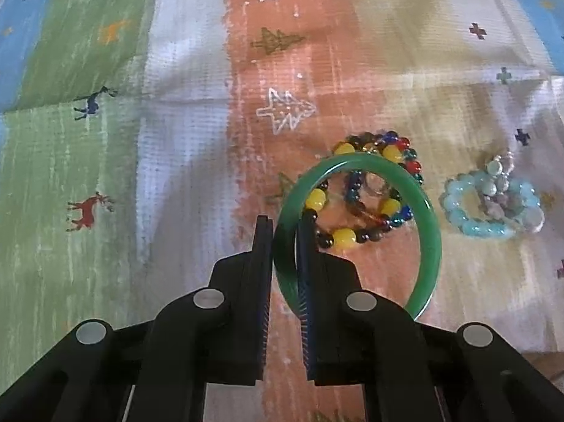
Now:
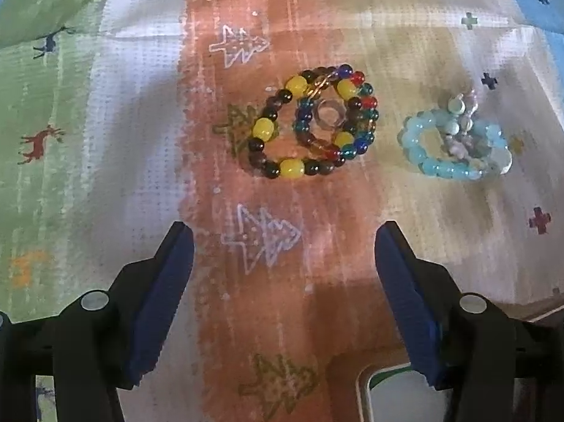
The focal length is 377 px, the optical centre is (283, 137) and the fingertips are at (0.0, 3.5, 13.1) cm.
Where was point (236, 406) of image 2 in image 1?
out of view
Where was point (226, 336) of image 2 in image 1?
[287, 396]
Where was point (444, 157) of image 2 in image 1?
[481, 217]
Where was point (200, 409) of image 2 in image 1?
out of view
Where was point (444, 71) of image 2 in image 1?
[481, 131]
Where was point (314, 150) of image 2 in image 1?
[363, 219]
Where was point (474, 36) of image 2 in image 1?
[509, 92]
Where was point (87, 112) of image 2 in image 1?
[137, 181]
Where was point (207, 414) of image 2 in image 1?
out of view
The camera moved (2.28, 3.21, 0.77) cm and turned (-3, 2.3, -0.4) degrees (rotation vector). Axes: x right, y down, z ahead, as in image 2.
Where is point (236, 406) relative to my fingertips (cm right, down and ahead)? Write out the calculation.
Match in image 1: out of view, so can't triangulate
Estimated depth: about 15.3 cm
Right of the camera: about -2.3 cm
Down from the camera: about 13.5 cm
From the fingertips = (right, down, depth) - fingertips = (-2.3, 13.5, 15.3) - (0.0, 3.5, 13.1) = (-2.3, 10.0, 2.2) cm
Between the fingers? no
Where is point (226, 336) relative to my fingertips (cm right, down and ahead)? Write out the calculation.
Match in image 1: (287, 396)
Lens distortion: too large to triangulate
Estimated depth: about 17.0 cm
Right of the camera: about -2.9 cm
Down from the camera: about 10.1 cm
From the fingertips = (right, down, depth) - fingertips = (-2.9, 10.1, 17.0) - (0.0, 3.5, 13.1) = (-2.9, 6.6, 3.9) cm
Between the fingers? no
